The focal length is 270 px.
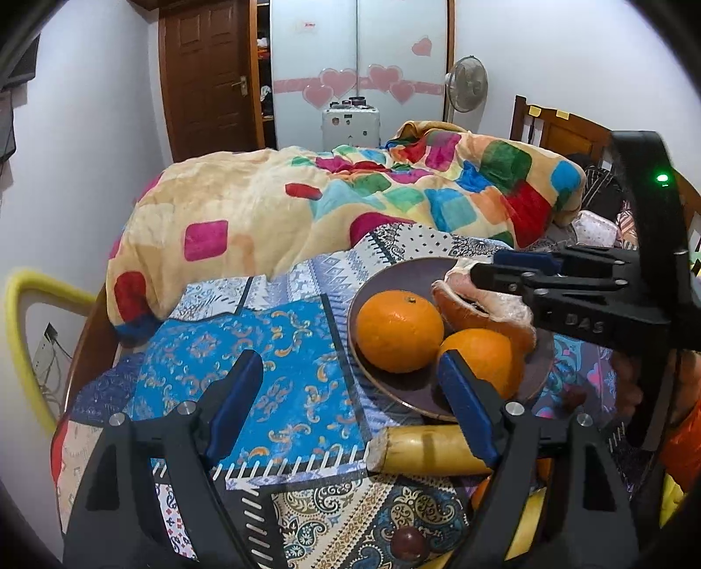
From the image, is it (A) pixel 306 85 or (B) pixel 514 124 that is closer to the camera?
(B) pixel 514 124

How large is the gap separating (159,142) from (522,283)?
2857mm

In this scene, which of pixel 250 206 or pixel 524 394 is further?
pixel 250 206

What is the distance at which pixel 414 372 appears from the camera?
0.200 meters

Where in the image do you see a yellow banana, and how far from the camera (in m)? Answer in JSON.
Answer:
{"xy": [421, 451], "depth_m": 0.131}

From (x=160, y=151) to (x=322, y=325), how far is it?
8.878ft

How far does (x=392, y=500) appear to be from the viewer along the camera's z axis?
0.428 feet

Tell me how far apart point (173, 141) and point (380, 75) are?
1.931 meters

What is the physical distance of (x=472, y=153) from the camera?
0.684 meters

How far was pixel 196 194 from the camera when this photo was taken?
50.8cm

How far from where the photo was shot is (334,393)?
0.653ft

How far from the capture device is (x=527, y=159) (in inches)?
21.39

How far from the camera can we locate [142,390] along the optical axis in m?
0.191

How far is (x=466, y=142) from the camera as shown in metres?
0.702

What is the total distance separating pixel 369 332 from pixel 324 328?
79 millimetres

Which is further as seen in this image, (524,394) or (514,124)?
(514,124)

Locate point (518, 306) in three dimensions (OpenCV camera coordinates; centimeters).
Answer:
(16.2, 2.3, 22.4)

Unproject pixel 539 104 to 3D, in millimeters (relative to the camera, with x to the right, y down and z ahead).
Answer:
(1100, -1040, 1021)

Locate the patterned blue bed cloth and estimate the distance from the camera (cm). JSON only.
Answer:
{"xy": [281, 363], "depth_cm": 22.0}
